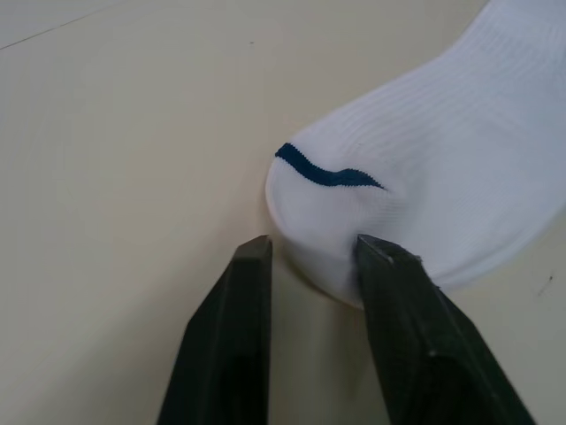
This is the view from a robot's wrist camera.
I'd like the distance from the camera to the point at x=222, y=203. Measure in mm.
Answer:
109mm
For this image, determine the depth of the point at x=249, y=274. Measure in mm.
Answer:
74mm
The point at x=491, y=122 and the point at x=249, y=274: distance? Measure in mm.
Answer:
107mm
Where along the depth axis is the point at x=461, y=130, counting from the camera? Measure in mm.
Answer:
123mm
Guess how far the point at x=530, y=153 is from the lens. Measure in mm.
Answer:
119mm
